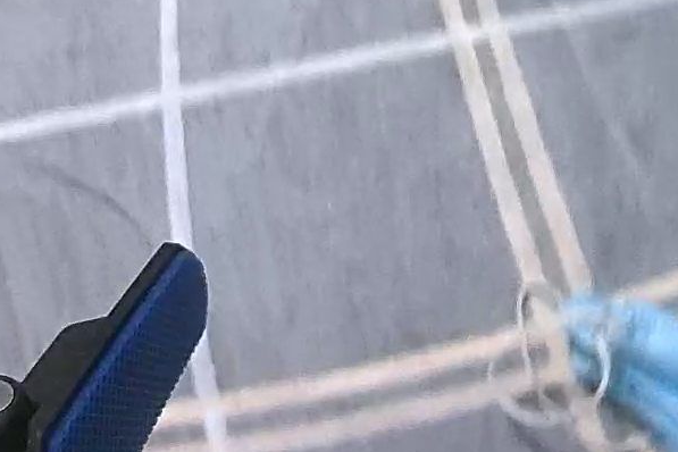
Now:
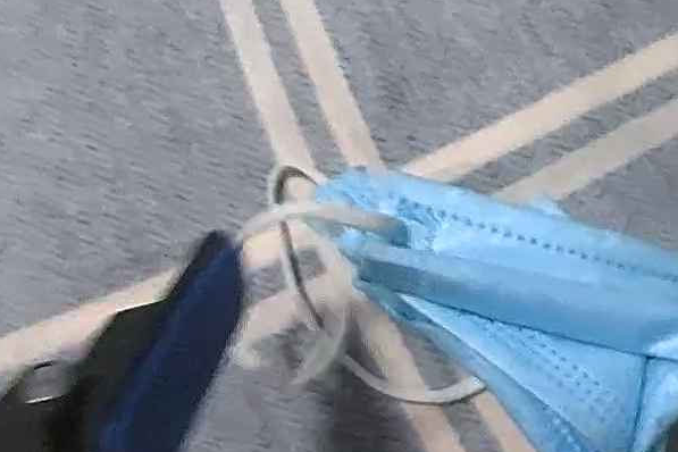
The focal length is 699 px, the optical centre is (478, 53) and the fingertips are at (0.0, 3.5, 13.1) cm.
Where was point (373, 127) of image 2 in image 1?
[591, 267]
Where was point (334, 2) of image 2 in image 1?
[569, 180]
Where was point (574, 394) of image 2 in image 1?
out of view
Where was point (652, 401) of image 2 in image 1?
out of view
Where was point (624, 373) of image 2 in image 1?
out of view
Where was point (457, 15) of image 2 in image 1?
[649, 197]
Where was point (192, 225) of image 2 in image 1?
[456, 318]
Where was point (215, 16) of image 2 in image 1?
[481, 175]
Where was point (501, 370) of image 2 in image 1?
out of view
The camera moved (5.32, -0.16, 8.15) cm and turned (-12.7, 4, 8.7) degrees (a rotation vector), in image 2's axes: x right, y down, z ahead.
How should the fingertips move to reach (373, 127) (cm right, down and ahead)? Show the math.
Match in image 1: (591, 267)
Lens distortion: small
With the camera's turn undone = (591, 267) rotated by (12.7, -4, -8.7) degrees = (556, 90)
Parallax in x = 556 - 373 = 183 px
Pixels from centre = 556 - 478 = 78 px
Depth = (focal length × move right - pixels from centre × move ahead) / parallax = (699 × 5.32 - 78 × 8.15) / 183 = (3718.68 - 635.7) / 183 = 3082.98 / 183 = 16.8 cm
Right of the camera = (x - centre x) × depth / focal length = (373 - 478) × 16.8 / 699 = -2.5 cm
Down from the camera = (y - centre y) × depth / focal length = (127 - 53) × 16.8 / 699 = 1.8 cm
Offset = (right, down, depth) - fingertips = (-2.5, 1.8, 16.8) - (0.0, 3.5, 13.1) = (-2.5, -1.7, 3.7) cm
Is that point where the fingertips would close? no
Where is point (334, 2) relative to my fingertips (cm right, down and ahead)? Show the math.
Match in image 1: (569, 180)
Lens distortion: small
With the camera's turn undone = (569, 180) rotated by (12.7, -4, -8.7) degrees = (525, 13)
Parallax in x = 525 - 334 = 191 px
Pixels from centre = 525 - 478 = 47 px
Depth = (focal length × move right - pixels from centre × move ahead) / parallax = (699 × 5.32 - 47 × 8.15) / 191 = (3718.68 - 383.05) / 191 = 3335.63 / 191 = 17.5 cm
Right of the camera = (x - centre x) × depth / focal length = (334 - 478) × 17.5 / 699 = -3.6 cm
Down from the camera = (y - centre y) × depth / focal length = (2 - 53) × 17.5 / 699 = -1.3 cm
Offset = (right, down, depth) - fingertips = (-3.6, -1.3, 17.5) - (0.0, 3.5, 13.1) = (-3.6, -4.8, 4.4) cm
Is that point where the fingertips would close? no
